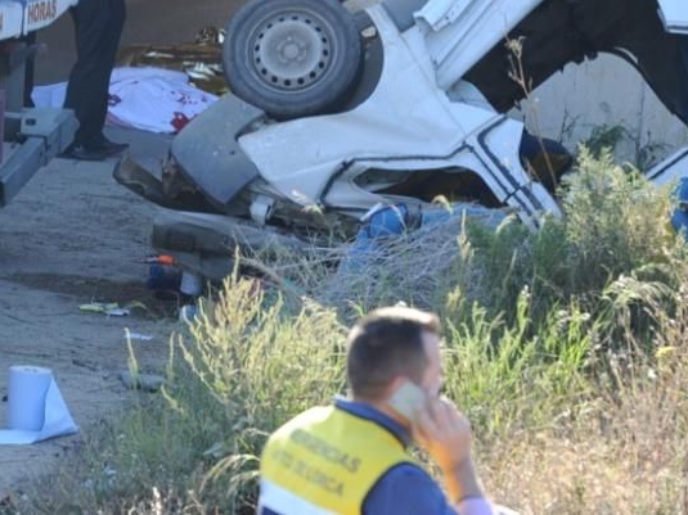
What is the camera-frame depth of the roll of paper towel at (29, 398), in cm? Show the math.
Edges: (29, 365), (29, 431)
Actual size across the view ~ 22.4 cm
Size in pixels = 431 - 365 = 66 px
Focal length ~ 4240 px
Depth = focal length * actual size / size in pixels = 4240 * 22.4 / 66 = 1439.0 cm
